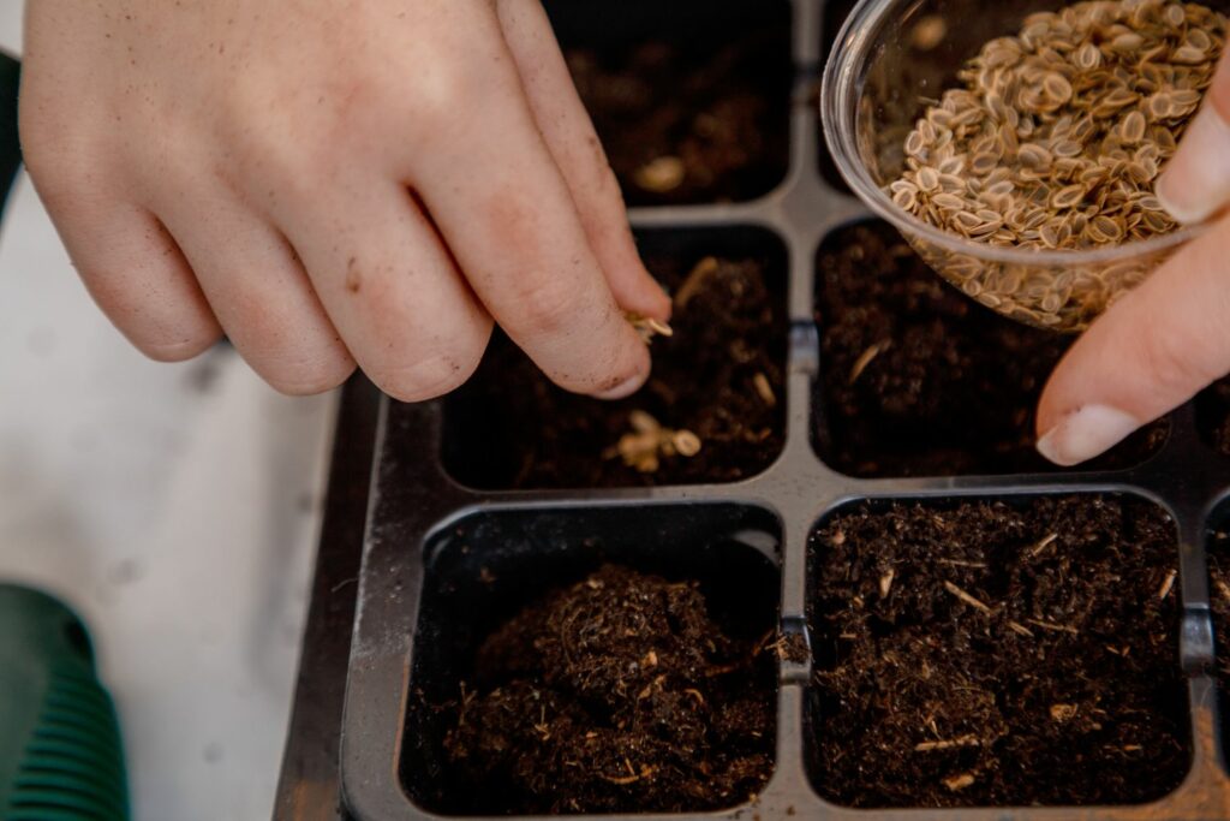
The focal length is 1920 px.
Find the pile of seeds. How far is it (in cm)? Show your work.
Location: (652, 444)
Opposite edges: (603, 452), (700, 441)
Size in pixels = √((700 - 603)² + (452 - 441)²) = 98 px
Actual size ≈ 1.2 cm
Distance = focal length × actual size / size in pixels = 1920 × 1.2 / 98 = 23.5 cm
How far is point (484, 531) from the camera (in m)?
0.224
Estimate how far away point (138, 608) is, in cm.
26.5
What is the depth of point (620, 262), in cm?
21.1
